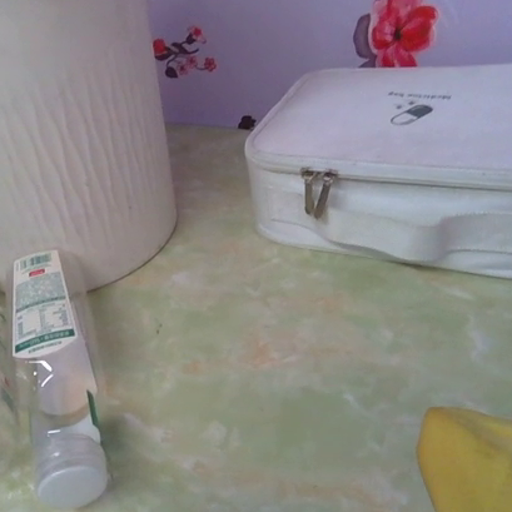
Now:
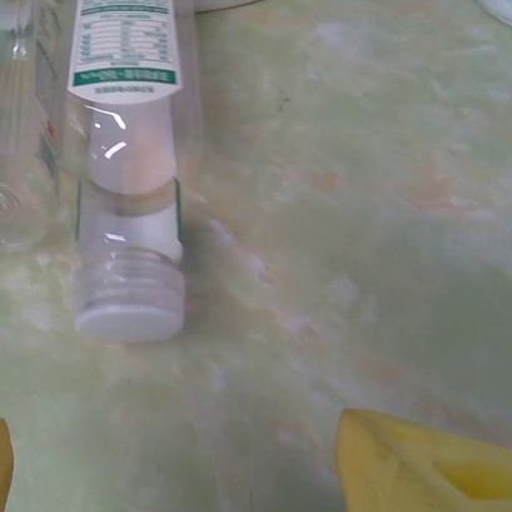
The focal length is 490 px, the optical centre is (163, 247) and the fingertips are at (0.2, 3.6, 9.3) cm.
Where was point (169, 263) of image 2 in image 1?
[92, 441]
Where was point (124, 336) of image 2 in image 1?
[72, 499]
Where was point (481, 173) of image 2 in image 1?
[286, 333]
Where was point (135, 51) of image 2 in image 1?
[49, 324]
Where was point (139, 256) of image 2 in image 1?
[70, 437]
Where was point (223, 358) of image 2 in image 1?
[146, 500]
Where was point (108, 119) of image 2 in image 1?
[39, 366]
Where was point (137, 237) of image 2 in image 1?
[69, 429]
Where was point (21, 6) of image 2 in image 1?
out of view
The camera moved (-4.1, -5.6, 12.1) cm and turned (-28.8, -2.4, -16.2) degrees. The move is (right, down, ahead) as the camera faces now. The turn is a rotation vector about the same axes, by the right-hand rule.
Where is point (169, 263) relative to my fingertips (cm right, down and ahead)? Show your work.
Match in image 1: (92, 441)
Lens distortion: small
Corrected for the turn = (92, 441) rotated by (28.8, 2.4, 16.2) degrees = (102, 165)
Disparity in y = 165 - 263 = -98 px
Pixels from centre = 165 - 247 = -82 px
Depth = (focal length * move down - pixels from centre * move ahead) / disparity = (490 * (-5.6) - (-82) * 12.1) / (-98) = (-2744 - (-992.2)) / (-98) = -1751.8 / (-98) = 17.9 cm
Right of the camera = (x - centre x) * depth / focal length = (169 - 163) * 17.9 / 490 = 0.2 cm
Down from the camera = (y - centre y) * depth / focal length = (263 - 247) * 17.9 / 490 = 0.6 cm
Offset = (right, down, depth) - fingertips = (0.2, 0.6, 17.9) - (0.2, 3.6, 9.3) = (0.0, -3.0, 8.6) cm
If I closed now, would that point be between the fingertips? no
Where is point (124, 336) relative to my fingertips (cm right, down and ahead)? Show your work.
Match in image 1: (72, 499)
Lens distortion: small
Corrected for the turn = (72, 499) rotated by (28.8, 2.4, 16.2) degrees = (75, 208)
Disparity in y = 208 - 336 = -128 px
Pixels from centre = 208 - 247 = -39 px
Depth = (focal length * move down - pixels from centre * move ahead) / disparity = (490 * (-5.6) - (-39) * 12.1) / (-128) = (-2744 - (-471.9)) / (-128) = -2272.1 / (-128) = 17.8 cm
Right of the camera = (x - centre x) * depth / focal length = (124 - 163) * 17.8 / 490 = -1.4 cm
Down from the camera = (y - centre y) * depth / focal length = (336 - 247) * 17.8 / 490 = 3.2 cm
Offset = (right, down, depth) - fingertips = (-1.4, 3.2, 17.8) - (0.2, 3.6, 9.3) = (-1.6, -0.4, 8.5) cm
If I closed now, would that point be between the fingertips? no
